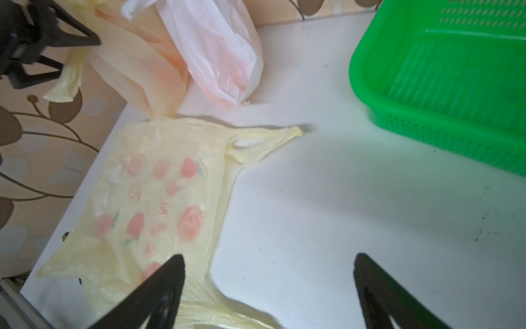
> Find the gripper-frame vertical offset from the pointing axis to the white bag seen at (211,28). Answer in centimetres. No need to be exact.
Go 14 centimetres up.
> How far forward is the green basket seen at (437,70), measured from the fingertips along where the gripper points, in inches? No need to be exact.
Roughly 10 inches ahead of the tips.
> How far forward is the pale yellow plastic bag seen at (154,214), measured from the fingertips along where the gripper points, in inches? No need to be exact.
Roughly 9 inches ahead of the tips.
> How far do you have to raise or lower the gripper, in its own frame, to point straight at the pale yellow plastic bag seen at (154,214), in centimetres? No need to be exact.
Move 16 centimetres down.
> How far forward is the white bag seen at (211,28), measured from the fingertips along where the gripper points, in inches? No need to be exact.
Roughly 12 inches ahead of the tips.
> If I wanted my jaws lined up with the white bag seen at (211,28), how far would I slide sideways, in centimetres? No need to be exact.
I'd say 10 centimetres to the left.
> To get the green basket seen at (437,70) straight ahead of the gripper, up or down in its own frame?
Shift up.
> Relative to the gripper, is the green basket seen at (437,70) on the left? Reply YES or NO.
NO.
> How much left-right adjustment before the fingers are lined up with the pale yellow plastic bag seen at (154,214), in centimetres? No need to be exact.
Should be 23 centimetres to the left.
